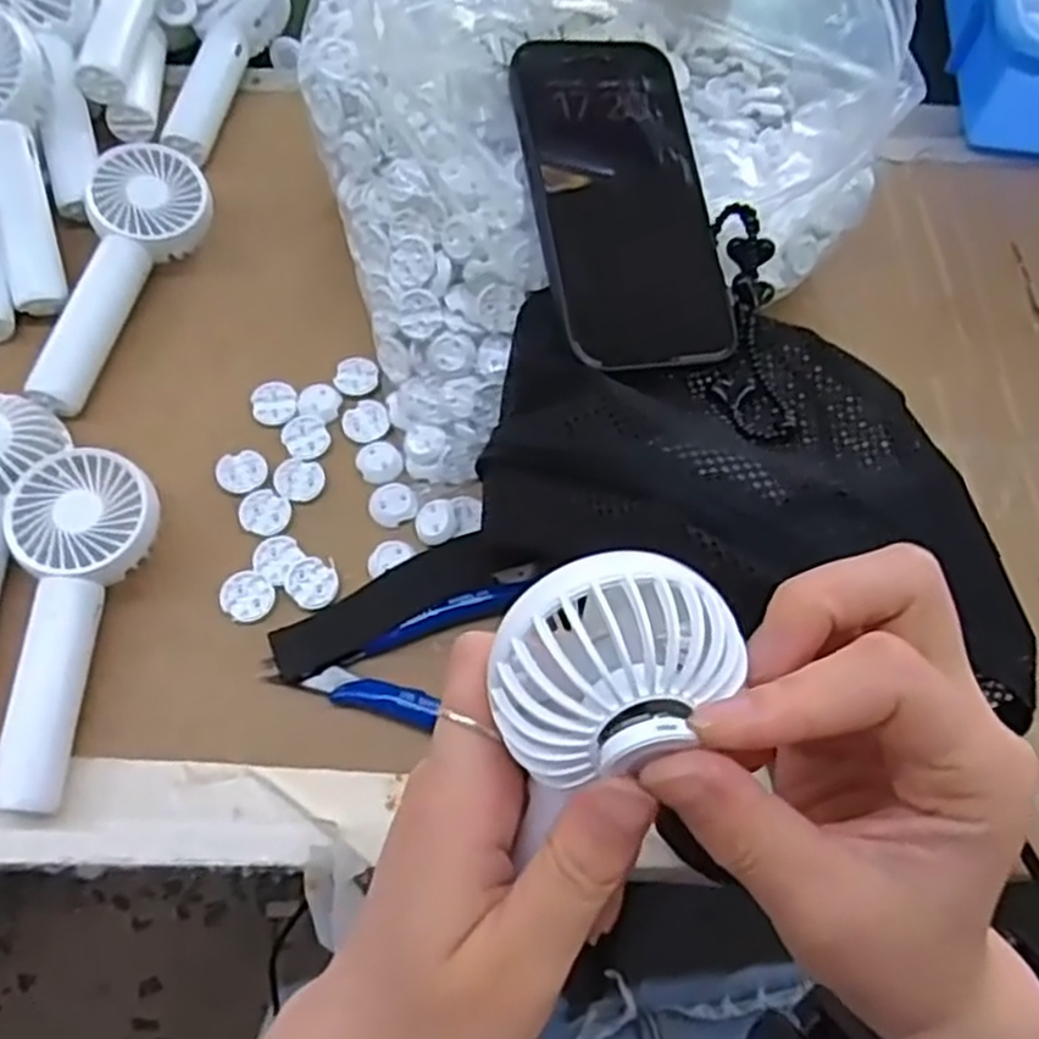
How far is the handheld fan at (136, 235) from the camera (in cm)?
42.7
